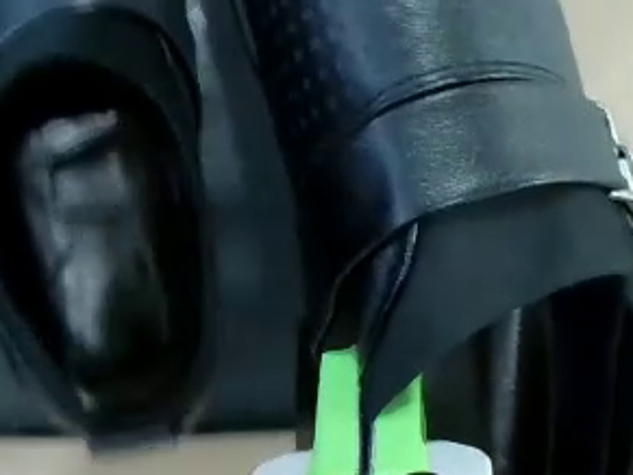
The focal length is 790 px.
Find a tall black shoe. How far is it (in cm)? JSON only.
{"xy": [455, 164], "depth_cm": 12.3}
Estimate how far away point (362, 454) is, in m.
0.118
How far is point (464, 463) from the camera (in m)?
0.113
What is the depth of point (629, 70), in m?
0.455
